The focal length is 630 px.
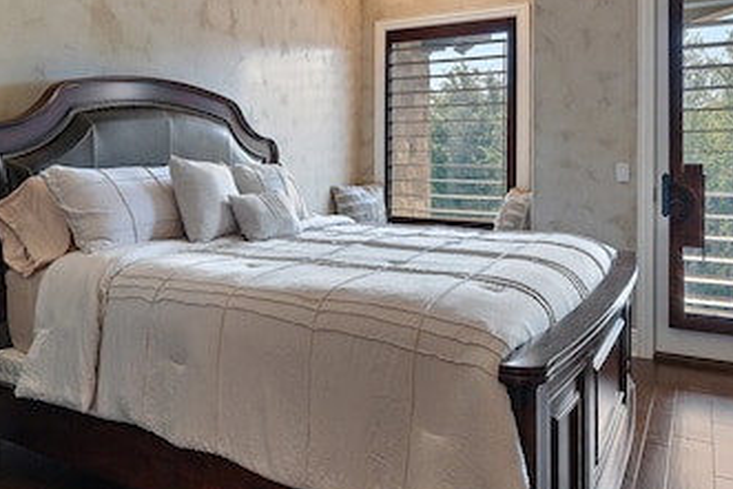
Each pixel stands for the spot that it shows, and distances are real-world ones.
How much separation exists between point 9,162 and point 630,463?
9.17ft

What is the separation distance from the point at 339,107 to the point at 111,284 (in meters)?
3.35

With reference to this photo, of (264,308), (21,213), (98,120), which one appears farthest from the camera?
(98,120)

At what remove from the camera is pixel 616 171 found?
13.3 ft

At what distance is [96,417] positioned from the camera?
213cm

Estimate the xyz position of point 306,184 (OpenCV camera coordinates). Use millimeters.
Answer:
(-469, -474, 4801)

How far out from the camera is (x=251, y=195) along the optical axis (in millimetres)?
2917

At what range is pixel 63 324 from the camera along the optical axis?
2.17 meters

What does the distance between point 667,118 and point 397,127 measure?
7.03 feet

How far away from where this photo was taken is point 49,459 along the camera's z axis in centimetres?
245

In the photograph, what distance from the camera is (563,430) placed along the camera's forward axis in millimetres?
1678

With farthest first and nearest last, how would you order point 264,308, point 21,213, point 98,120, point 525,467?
point 98,120 → point 21,213 → point 264,308 → point 525,467

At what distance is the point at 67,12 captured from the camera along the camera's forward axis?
9.40 feet

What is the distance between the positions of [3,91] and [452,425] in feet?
7.81

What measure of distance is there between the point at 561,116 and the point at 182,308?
10.2ft

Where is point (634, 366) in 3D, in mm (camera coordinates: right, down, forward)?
(1568, 697, 3906)

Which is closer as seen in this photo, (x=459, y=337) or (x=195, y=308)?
(x=459, y=337)

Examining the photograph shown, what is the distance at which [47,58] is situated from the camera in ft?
9.17

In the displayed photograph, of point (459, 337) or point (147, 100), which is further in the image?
point (147, 100)

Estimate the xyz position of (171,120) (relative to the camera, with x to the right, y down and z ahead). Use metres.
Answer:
(-1.05, -0.67, 3.28)

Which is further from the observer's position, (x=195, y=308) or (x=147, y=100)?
(x=147, y=100)

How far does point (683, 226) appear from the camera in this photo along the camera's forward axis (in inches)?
153

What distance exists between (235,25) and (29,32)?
150 centimetres
